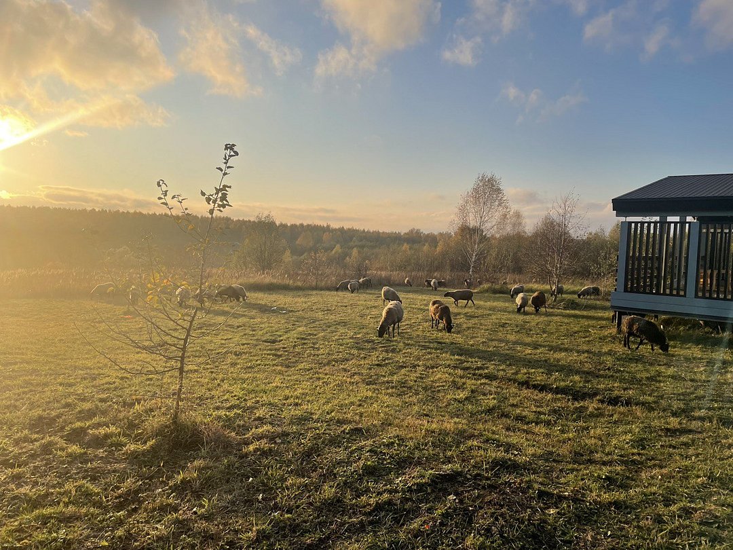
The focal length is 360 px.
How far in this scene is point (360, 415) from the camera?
4840mm

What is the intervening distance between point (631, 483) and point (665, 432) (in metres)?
1.77

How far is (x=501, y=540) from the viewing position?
2.63 metres

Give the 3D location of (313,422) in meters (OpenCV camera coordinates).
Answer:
(-0.67, 1.86, 4.54)

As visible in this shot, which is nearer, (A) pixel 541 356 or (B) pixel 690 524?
(B) pixel 690 524

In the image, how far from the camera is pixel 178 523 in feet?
9.14

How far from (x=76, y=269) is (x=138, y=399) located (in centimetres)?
1880

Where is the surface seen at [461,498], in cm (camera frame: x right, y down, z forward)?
(81, 191, 308)

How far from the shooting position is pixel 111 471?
134 inches

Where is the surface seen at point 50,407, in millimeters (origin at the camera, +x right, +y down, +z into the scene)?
(-4185, 1749, 4785)

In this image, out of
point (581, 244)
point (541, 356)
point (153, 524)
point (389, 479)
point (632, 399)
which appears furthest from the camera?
point (581, 244)

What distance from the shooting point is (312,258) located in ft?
106

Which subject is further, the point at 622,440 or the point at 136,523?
the point at 622,440

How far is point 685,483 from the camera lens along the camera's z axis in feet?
11.1

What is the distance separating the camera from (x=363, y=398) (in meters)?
5.55

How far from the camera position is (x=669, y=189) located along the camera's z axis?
10.8m

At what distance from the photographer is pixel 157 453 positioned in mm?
3738

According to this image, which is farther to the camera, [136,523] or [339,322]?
[339,322]

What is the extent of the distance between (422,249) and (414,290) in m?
23.9

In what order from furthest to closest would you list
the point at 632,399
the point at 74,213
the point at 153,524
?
the point at 74,213 > the point at 632,399 > the point at 153,524

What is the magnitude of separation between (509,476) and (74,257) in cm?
3608

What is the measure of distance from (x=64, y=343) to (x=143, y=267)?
6.41 m

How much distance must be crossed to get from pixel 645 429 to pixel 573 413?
82 cm
